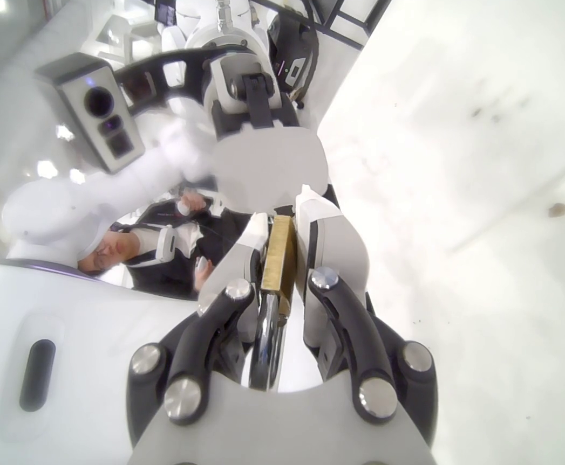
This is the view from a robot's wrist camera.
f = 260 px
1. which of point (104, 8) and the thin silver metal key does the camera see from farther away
I can't spot any thin silver metal key.
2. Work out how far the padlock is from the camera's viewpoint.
9.7 cm
